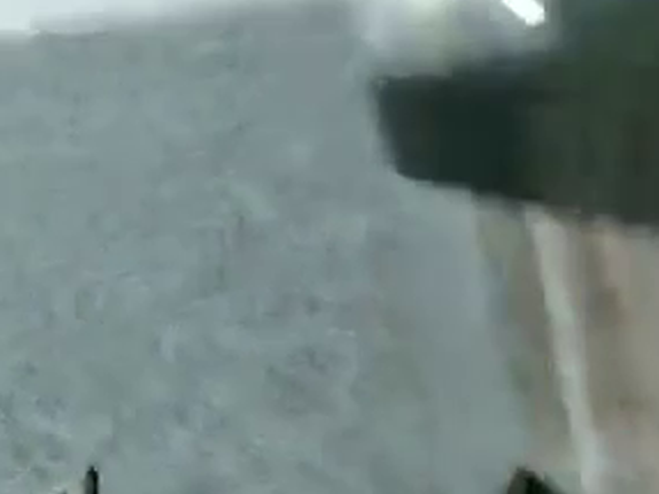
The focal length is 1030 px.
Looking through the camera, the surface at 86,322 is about 31 centimeters away.
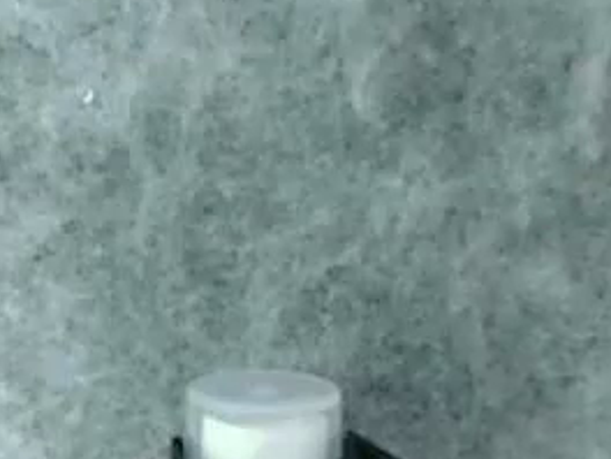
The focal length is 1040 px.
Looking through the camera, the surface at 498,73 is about 12 centimeters away.
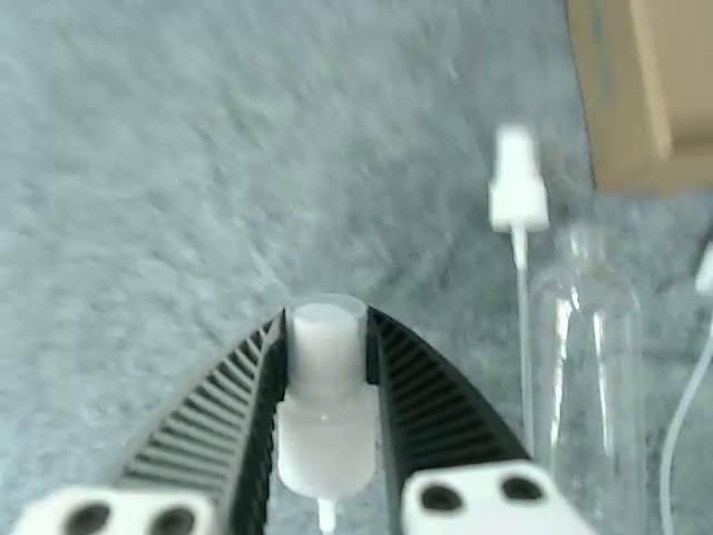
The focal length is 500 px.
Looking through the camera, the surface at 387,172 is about 21 centimeters away.
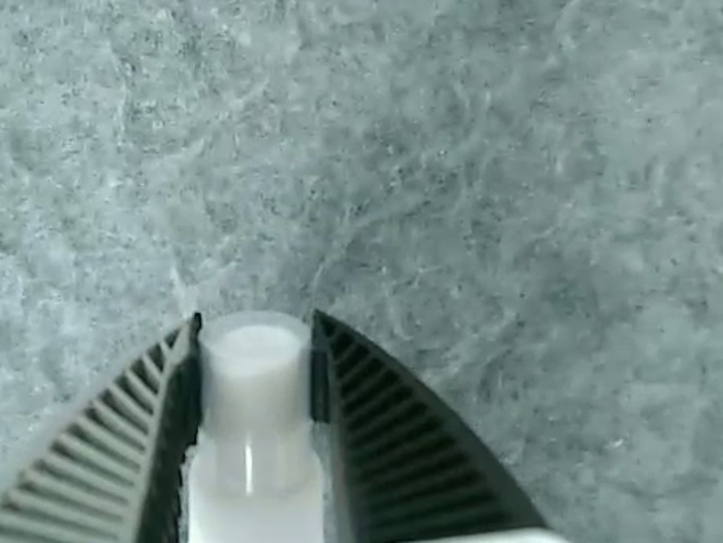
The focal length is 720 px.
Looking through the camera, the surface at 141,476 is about 9 centimeters away.
